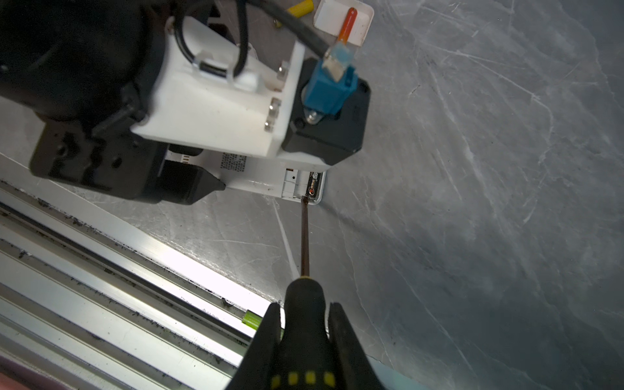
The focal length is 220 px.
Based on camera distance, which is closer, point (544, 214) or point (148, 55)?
point (148, 55)

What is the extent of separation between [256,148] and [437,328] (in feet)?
0.730

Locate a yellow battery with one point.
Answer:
(301, 6)

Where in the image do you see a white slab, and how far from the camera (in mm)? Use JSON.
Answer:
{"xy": [329, 16], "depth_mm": 232}

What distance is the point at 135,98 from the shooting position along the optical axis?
0.083 meters

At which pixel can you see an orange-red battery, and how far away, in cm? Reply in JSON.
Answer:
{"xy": [348, 22], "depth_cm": 22.2}

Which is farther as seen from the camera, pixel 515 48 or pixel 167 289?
pixel 515 48

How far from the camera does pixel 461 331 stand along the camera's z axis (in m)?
0.201

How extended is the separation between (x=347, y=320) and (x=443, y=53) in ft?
0.896

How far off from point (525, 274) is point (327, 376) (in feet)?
0.838

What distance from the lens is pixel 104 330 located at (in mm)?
189

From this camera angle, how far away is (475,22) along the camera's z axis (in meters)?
0.242

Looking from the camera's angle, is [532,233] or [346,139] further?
[532,233]

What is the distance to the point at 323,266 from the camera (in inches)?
7.94

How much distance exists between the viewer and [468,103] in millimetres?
229

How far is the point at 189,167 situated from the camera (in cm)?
12.0

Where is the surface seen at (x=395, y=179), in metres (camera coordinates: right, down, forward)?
(0.089, -0.008, 0.215)

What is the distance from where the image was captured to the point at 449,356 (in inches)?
7.78

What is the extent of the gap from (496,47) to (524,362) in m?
0.296

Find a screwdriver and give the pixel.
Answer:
(305, 236)

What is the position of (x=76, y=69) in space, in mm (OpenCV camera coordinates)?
(-76, -37, 73)
